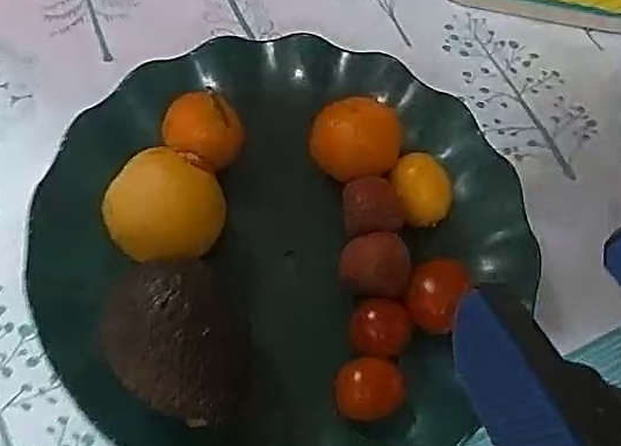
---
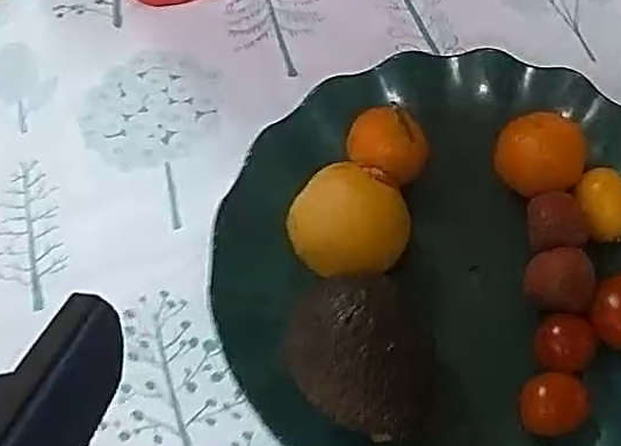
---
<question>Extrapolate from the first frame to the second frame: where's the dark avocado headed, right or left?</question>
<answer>right</answer>
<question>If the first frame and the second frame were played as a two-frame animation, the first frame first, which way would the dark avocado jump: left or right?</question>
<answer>right</answer>
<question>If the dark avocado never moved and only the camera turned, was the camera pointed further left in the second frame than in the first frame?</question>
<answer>yes</answer>
